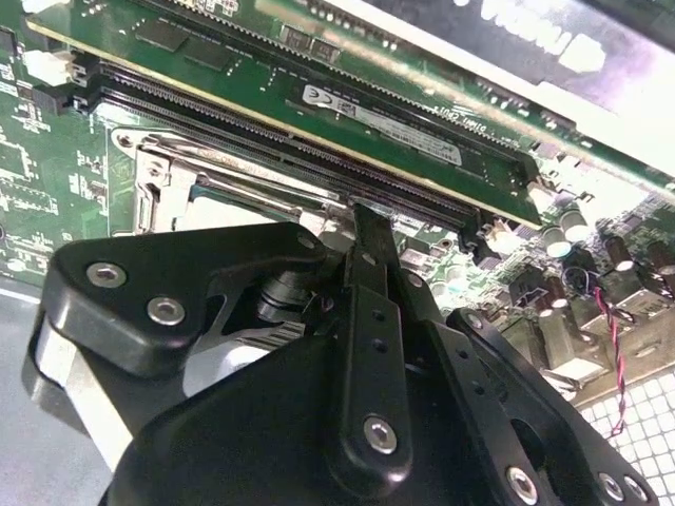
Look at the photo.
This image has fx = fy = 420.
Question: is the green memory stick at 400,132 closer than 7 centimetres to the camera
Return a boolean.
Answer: false

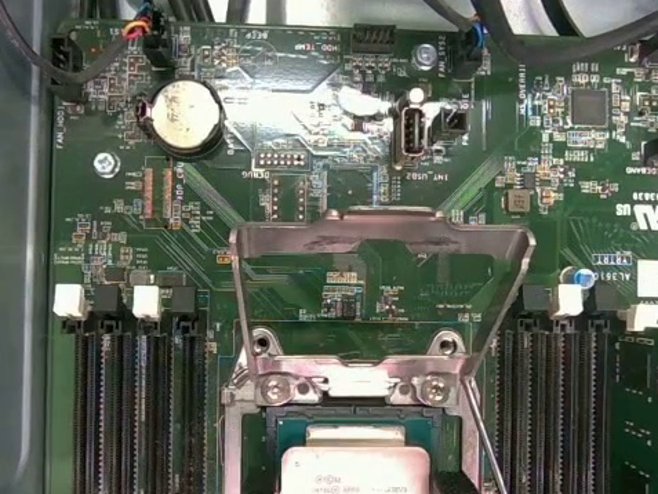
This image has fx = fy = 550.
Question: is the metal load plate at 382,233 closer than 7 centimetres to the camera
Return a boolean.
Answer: false

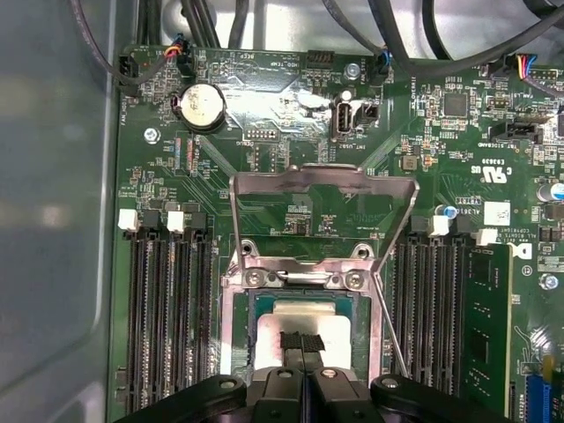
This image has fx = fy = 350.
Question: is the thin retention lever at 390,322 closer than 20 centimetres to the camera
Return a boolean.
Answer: true

